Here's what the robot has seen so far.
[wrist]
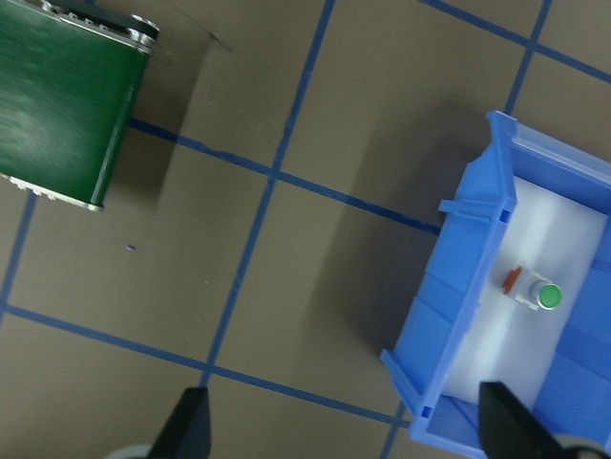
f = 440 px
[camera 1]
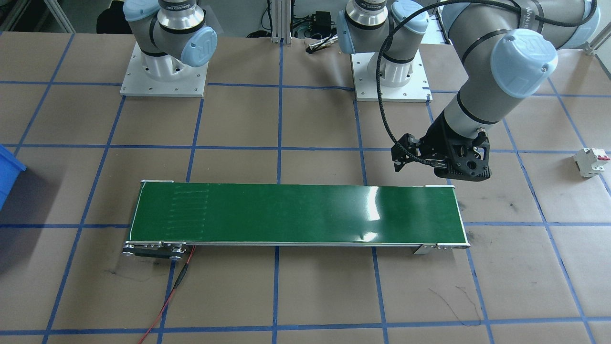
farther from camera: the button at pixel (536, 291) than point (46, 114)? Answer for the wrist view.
Yes
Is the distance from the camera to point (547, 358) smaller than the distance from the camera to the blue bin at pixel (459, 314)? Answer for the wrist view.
No
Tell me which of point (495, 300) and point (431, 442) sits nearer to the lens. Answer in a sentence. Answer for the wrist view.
In the comparison between point (495, 300) and point (431, 442), the closer to the camera is point (431, 442).
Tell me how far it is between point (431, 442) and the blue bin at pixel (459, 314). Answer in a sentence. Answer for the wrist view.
Point (431, 442) and the blue bin at pixel (459, 314) are 130mm apart.
